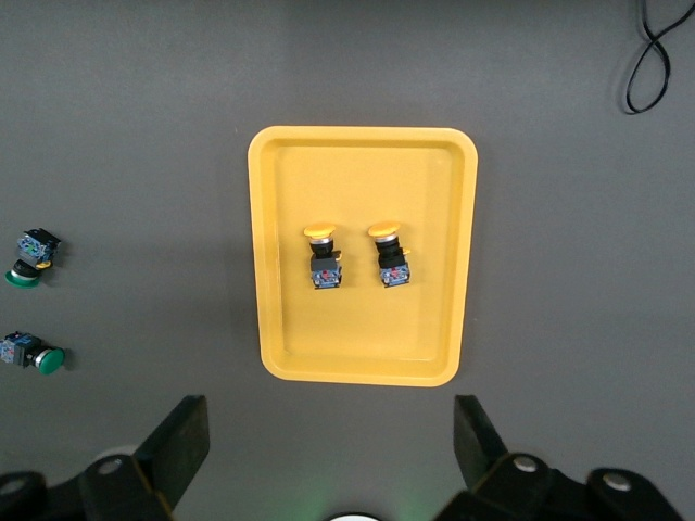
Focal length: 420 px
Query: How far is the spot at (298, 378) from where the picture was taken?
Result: Around 579 mm
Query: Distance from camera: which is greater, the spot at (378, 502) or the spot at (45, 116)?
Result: The spot at (378, 502)
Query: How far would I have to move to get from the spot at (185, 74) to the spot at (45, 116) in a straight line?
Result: Around 198 mm
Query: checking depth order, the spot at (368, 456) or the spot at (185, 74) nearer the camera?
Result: The spot at (185, 74)
